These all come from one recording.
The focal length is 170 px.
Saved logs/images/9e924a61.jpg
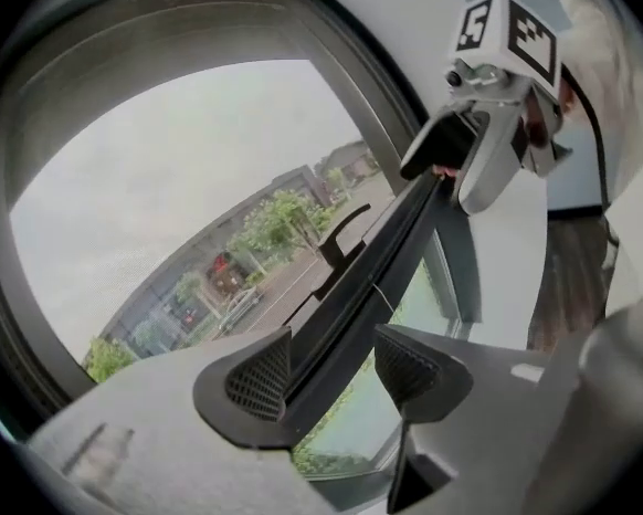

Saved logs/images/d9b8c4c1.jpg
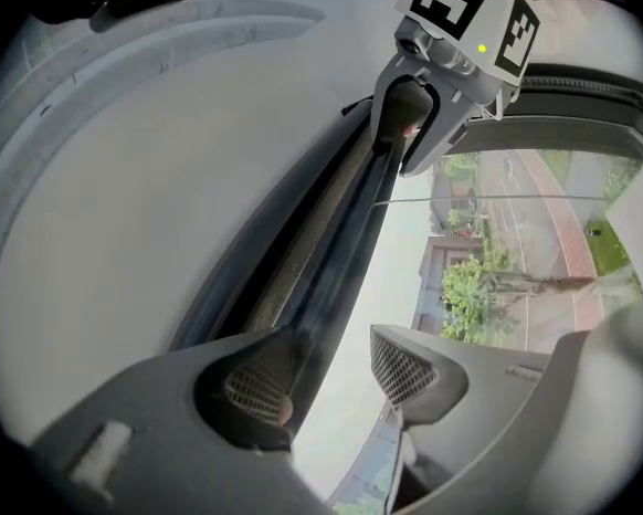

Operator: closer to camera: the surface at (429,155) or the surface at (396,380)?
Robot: the surface at (396,380)
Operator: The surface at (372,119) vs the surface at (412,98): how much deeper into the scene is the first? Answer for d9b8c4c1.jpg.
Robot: approximately 3.2 centimetres
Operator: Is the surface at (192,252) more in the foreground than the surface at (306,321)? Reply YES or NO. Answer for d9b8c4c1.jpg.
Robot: NO
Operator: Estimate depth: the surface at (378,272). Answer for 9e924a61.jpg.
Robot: approximately 22.6 centimetres
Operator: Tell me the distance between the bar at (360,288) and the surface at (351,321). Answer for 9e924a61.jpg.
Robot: approximately 4.2 centimetres
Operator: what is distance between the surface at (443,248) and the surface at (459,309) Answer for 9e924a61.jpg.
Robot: approximately 41.4 centimetres
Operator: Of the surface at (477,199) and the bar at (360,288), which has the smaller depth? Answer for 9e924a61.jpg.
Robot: the surface at (477,199)
